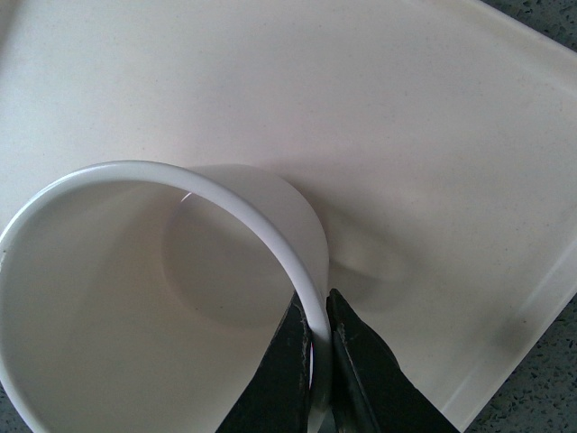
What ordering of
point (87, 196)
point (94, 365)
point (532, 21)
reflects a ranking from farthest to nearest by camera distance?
point (532, 21) > point (94, 365) > point (87, 196)

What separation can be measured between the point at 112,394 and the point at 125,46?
153 mm

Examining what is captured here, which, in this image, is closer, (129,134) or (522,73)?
(522,73)

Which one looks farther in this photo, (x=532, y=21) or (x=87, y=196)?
(x=532, y=21)

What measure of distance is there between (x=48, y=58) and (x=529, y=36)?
0.727 ft

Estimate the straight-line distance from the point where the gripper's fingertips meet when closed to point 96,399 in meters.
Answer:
0.08

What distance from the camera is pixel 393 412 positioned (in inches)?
2.36

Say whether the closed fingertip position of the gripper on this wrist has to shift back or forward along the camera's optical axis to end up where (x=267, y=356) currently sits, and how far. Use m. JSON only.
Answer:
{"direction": "back", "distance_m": 0.029}

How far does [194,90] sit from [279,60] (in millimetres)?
42

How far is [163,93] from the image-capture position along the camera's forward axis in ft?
0.56

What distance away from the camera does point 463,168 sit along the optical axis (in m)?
0.16

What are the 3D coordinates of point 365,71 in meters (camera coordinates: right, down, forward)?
(0.034, -0.066, 0.159)

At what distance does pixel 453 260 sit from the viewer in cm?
16.3

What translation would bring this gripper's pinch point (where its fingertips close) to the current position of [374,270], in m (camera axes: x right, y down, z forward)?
(0.032, 0.001, 0.068)

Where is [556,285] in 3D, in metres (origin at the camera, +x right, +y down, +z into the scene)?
(0.116, 0.028, 0.153)

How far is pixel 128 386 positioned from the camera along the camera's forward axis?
123 millimetres

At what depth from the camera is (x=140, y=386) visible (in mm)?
126

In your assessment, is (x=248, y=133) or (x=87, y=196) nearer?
(x=87, y=196)

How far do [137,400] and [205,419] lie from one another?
0.02 meters

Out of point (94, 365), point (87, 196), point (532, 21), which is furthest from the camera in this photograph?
point (532, 21)

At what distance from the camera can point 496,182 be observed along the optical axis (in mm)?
157

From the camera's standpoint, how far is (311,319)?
81mm

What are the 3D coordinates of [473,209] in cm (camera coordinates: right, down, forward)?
(8.3, -0.5, 16.0)

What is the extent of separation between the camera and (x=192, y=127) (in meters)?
0.17

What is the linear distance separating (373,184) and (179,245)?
0.321ft

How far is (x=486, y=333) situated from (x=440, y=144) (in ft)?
0.29

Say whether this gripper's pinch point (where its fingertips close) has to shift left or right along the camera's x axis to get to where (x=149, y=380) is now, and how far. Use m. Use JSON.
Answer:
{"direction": "left", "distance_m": 0.059}
